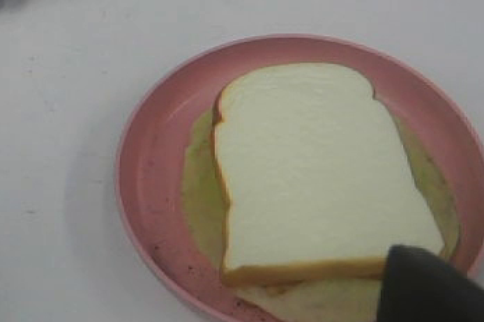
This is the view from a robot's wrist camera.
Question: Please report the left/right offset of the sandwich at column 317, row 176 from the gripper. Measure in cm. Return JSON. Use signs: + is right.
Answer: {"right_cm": 7.9}

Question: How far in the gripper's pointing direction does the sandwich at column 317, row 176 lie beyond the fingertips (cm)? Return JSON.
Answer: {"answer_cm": 23.0}

